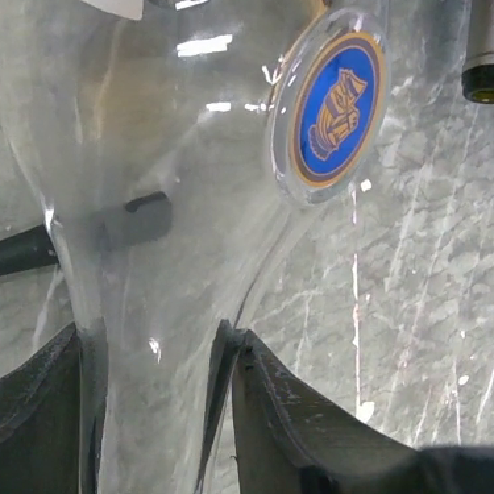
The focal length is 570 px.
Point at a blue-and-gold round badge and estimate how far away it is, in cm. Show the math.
Position in the image: (344, 83)
Opposite edges: (302, 179), (371, 36)
Size in pixels = √((371 − 302)² + (179 − 36)²) = 159 px
Actual size ≈ 2.9 cm
Distance from the camera = focal length × actual size ÷ size in pixels = 570 × 2.9 ÷ 159 = 10.4 cm
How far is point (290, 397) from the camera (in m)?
0.095
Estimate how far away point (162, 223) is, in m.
0.107
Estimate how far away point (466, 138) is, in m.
0.339
